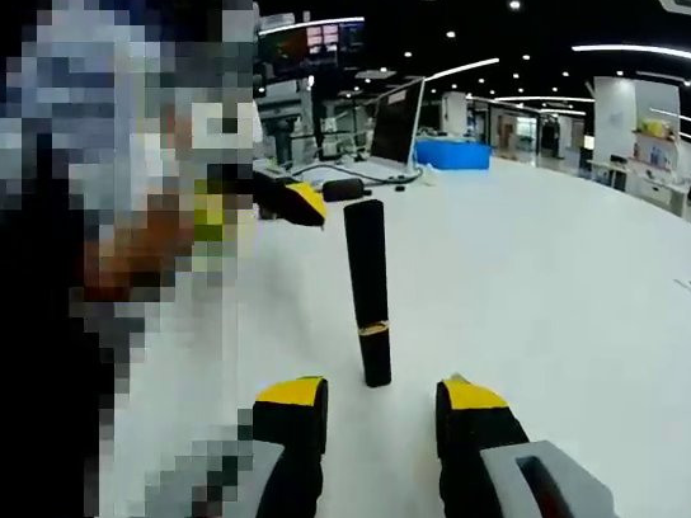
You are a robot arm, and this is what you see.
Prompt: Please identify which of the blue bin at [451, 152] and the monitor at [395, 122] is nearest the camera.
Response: monitor

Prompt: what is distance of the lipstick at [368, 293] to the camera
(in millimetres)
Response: 115

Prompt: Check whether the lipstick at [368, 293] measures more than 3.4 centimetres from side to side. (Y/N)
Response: N

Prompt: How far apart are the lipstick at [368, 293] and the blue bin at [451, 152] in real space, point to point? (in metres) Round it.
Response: 0.82

